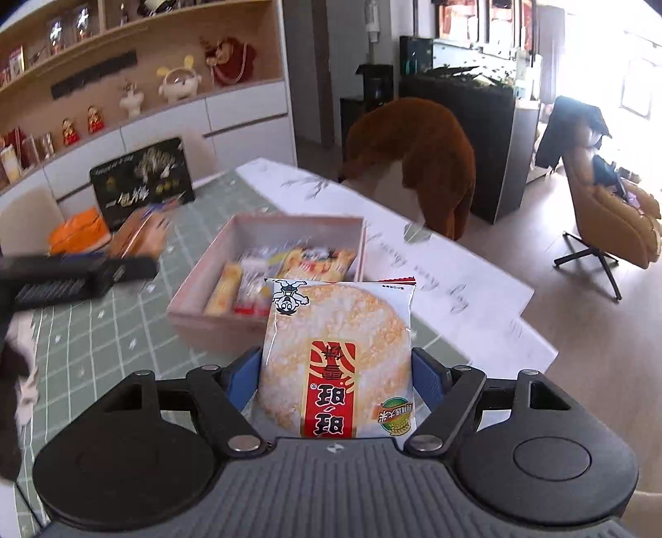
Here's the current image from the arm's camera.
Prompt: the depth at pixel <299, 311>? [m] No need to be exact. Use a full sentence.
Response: The depth of pixel <299, 311> is 0.13 m.

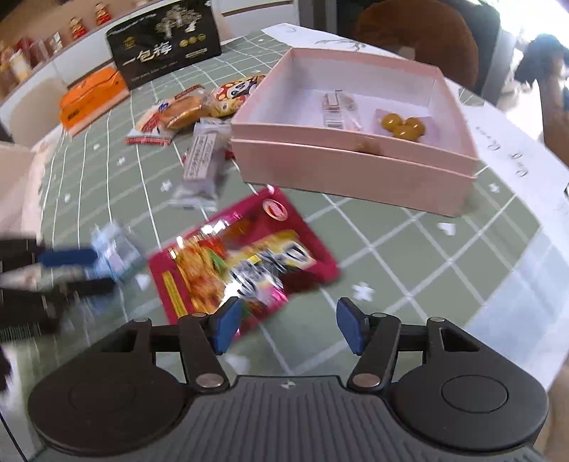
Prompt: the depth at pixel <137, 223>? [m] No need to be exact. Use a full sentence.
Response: The depth of pixel <137, 223> is 0.24 m.

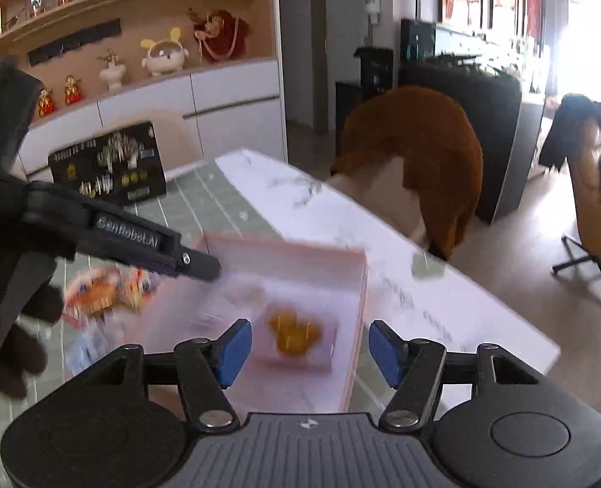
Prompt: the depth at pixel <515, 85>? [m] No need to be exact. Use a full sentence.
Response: The depth of pixel <515, 85> is 1.31 m.

